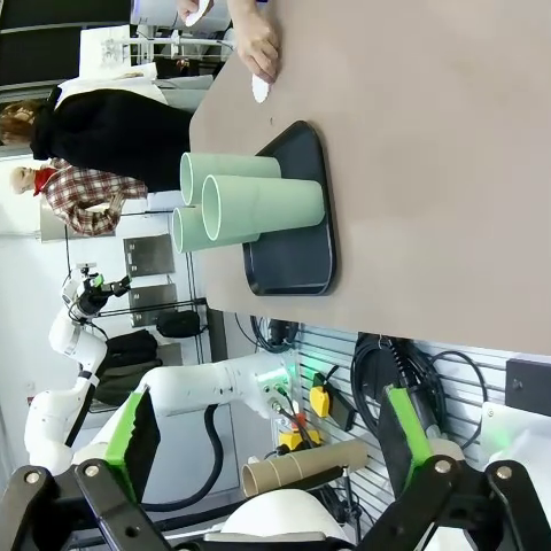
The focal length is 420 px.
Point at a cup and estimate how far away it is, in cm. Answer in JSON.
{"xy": [240, 206], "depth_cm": 51.3}
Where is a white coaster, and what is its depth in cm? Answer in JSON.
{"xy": [261, 88], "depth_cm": 72.0}
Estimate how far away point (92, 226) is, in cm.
234.8
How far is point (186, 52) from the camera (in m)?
2.993
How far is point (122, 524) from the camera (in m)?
0.080
